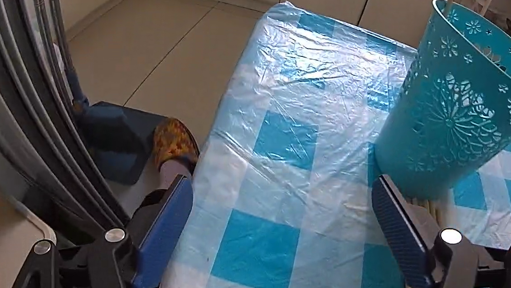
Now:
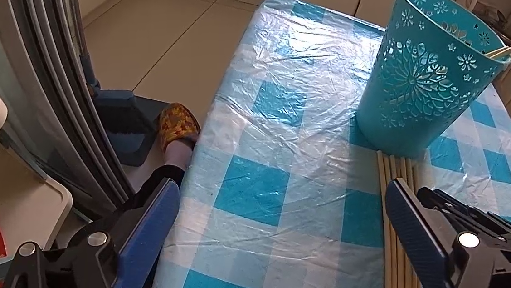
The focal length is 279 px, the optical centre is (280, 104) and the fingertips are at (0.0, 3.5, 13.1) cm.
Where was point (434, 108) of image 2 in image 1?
[470, 153]
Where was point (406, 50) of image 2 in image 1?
[445, 86]
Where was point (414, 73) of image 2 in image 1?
[453, 114]
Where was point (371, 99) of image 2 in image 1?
[393, 133]
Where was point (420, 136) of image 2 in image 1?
[447, 177]
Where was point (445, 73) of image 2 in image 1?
[491, 116]
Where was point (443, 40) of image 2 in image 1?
[494, 79]
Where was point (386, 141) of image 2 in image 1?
[408, 183]
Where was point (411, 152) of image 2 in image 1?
[435, 193]
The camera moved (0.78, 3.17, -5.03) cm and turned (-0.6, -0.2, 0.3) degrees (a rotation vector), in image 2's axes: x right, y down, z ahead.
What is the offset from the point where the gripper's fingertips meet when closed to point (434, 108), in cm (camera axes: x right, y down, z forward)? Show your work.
Match in image 1: (470, 153)
Lens distortion: too large to triangulate
Depth ≈ 22.9 cm
Right of the camera ≈ 14.2 cm
Down from the camera ≈ 0.4 cm
From the fingertips = (right, down, depth) - fingertips = (14.2, 0.4, 22.9) - (0.0, 3.5, 13.1) = (14.2, -3.1, 9.8) cm
Between the fingers? no
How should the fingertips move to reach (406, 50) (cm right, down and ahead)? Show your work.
Match in image 1: (445, 86)
Lens distortion: too large to triangulate
Depth ≈ 22.4 cm
Right of the camera ≈ 11.1 cm
Down from the camera ≈ -4.8 cm
From the fingertips = (right, down, depth) - fingertips = (11.1, -4.8, 22.4) - (0.0, 3.5, 13.1) = (11.1, -8.3, 9.3) cm
Between the fingers? no
